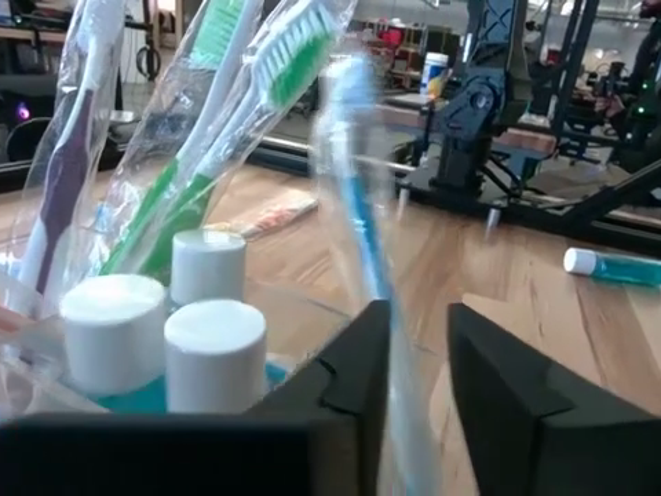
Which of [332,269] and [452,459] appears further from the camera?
[332,269]

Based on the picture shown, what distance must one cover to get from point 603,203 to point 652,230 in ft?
0.256

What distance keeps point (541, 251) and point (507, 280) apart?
10.2 cm

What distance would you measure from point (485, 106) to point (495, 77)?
30 millimetres

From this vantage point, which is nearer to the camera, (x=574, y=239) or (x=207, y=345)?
(x=207, y=345)

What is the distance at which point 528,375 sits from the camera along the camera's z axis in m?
0.066

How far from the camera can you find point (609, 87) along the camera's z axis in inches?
79.69

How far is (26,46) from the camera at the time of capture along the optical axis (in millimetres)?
3406

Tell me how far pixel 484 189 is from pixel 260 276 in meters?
0.325

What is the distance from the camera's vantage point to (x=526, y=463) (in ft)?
0.193

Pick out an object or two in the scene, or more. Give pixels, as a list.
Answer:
- pale blue toothbrush [354, 208]

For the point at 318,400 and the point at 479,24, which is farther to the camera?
the point at 479,24

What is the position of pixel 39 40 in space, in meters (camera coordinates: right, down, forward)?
(-2.019, -1.446, 3.318)

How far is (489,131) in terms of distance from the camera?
48.7 centimetres

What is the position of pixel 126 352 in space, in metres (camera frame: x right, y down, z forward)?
(-0.046, 0.024, 0.105)

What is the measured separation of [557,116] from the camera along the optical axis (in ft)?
4.914

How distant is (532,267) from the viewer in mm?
399

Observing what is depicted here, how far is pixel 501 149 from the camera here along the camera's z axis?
143.2 cm
